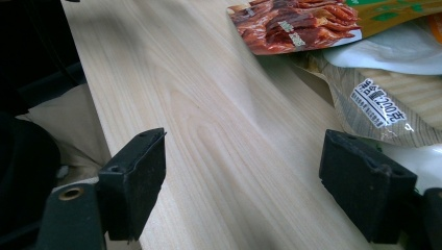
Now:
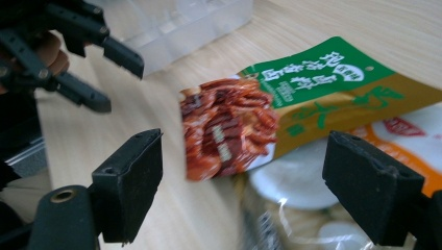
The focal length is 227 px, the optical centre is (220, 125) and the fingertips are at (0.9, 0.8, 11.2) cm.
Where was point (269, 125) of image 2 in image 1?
[346, 18]
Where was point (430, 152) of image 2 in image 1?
out of view
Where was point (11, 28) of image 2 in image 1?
out of view
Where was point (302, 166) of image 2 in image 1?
[395, 50]
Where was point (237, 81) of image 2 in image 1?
out of view
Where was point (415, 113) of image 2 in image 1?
out of view
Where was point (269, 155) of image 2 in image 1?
[356, 36]
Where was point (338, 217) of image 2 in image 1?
out of view
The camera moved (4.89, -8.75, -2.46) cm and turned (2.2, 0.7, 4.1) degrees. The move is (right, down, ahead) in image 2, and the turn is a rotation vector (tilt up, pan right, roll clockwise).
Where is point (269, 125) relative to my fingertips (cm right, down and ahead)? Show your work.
Same point in image 1: (346, 18)
Lens distortion: small
Corrected for the turn = (346, 18) rotated by (-2.2, -0.7, -4.1) degrees = (333, 21)
Parallax in y = 21 − 125 = -104 px
Pixels from centre = 21 − 125 = -104 px
Depth = (focal length × move down − pixels from centre × move ahead) / parallax = (227 × (-8.75) − (-104) × (-2.46)) / (-104) = (-1986.25 − 255.84) / (-104) = -2242.09 / (-104) = 21.6 cm
Right of the camera = (x − centre x) × depth / focal length = (269 − 220) × 21.6 / 227 = 4.7 cm
Down from the camera = (y − centre y) × depth / focal length = (125 − 125) × 21.6 / 227 = 0.0 cm
From the fingertips = (right, down, depth) − fingertips = (4.7, 0.0, 21.6) − (0.9, 0.8, 11.2) = (3.8, -0.8, 10.4) cm
Would the fingertips close on that exact spot? no
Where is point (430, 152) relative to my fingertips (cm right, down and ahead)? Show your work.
Same point in image 1: out of view, so can't triangulate
Depth ≈ 16.8 cm
Right of the camera ≈ 15.7 cm
Down from the camera ≈ 2.0 cm
From the fingertips = (right, down, depth) − fingertips = (15.7, 2.0, 16.8) − (0.9, 0.8, 11.2) = (14.8, 1.2, 5.6) cm
Would the fingertips close on that exact spot? no
